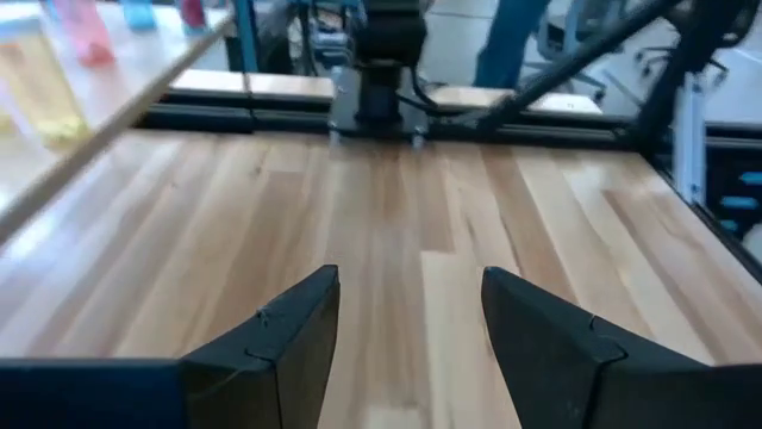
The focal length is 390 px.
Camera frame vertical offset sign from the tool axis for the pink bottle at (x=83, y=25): up
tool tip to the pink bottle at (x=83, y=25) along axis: 20.2 centimetres
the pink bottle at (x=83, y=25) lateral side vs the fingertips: left
